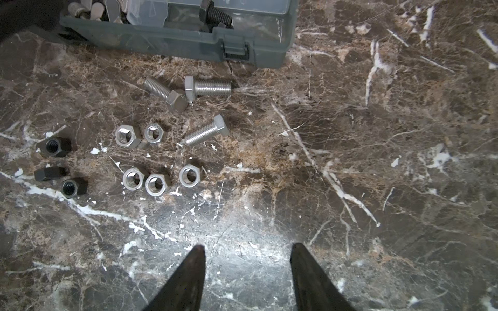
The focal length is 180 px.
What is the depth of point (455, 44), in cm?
19.7
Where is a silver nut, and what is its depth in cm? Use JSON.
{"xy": [128, 136], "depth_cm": 21.2}
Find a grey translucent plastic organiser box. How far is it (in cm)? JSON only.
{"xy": [239, 41], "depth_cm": 16.2}
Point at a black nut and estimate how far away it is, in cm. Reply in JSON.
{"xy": [75, 185], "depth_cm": 20.1}
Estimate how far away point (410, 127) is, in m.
0.196
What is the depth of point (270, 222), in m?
0.200
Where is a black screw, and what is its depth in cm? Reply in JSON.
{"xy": [211, 15], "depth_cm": 19.4}
